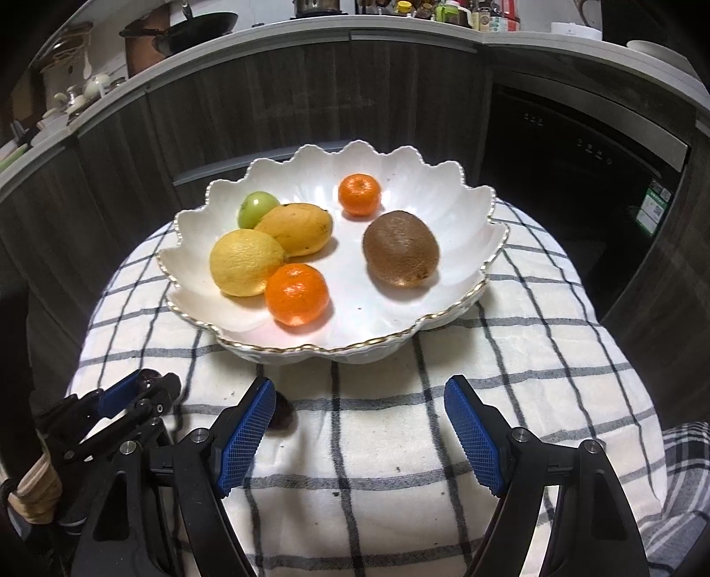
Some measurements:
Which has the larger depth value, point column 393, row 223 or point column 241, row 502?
Point column 393, row 223 is the farther one.
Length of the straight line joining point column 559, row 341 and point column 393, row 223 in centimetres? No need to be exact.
Best guess: 17 cm.
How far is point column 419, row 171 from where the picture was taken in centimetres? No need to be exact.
Point column 419, row 171 sits about 27 cm away.
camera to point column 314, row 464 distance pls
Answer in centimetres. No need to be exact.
Close to 14 cm.
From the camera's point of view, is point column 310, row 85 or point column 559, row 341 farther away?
Point column 310, row 85 is further away.
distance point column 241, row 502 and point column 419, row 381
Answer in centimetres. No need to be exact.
Around 14 cm.
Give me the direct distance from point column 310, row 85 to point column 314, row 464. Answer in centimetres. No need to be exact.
Roughly 79 cm in a straight line.
